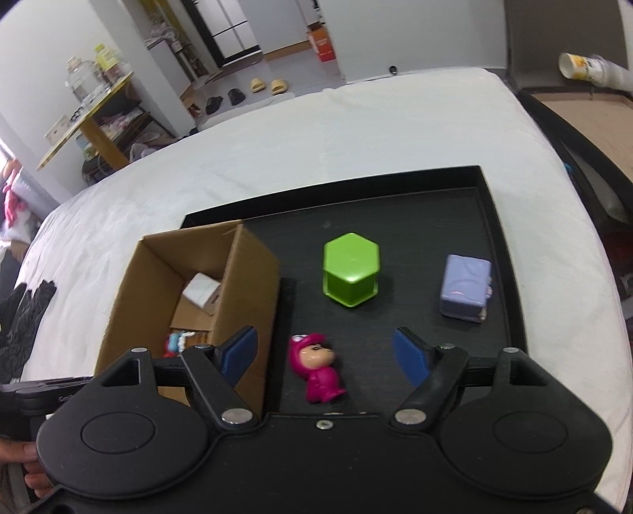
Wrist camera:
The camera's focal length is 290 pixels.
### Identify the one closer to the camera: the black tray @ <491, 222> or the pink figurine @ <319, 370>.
The pink figurine

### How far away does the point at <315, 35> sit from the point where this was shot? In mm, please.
1653 mm

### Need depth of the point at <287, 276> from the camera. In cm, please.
33.5 cm

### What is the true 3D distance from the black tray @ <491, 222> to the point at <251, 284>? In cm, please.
25.1 cm

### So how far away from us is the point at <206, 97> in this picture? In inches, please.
84.3 in

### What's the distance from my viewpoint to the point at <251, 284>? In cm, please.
25.5 cm

